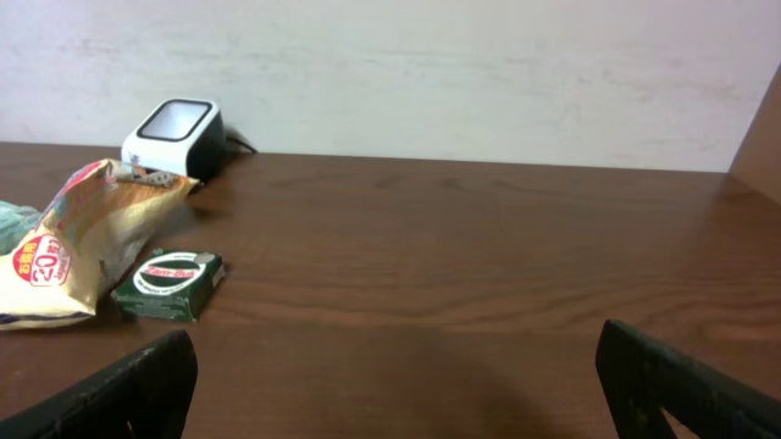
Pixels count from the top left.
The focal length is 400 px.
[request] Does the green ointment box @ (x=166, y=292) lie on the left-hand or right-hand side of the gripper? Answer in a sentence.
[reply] To bring the tool in line with the green ointment box, nudge it left.
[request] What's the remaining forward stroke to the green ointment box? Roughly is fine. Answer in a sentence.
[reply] Moving straight along its axis, the tool tip reaches the level of the green ointment box after 19 cm.
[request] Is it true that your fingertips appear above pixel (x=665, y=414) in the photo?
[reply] Yes.
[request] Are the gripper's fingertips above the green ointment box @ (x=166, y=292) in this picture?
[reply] No.
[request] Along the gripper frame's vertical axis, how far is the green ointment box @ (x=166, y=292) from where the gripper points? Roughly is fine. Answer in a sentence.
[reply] For the arm to point straight at the green ointment box @ (x=166, y=292), its up/down shift in the tool frame is 11 cm down.
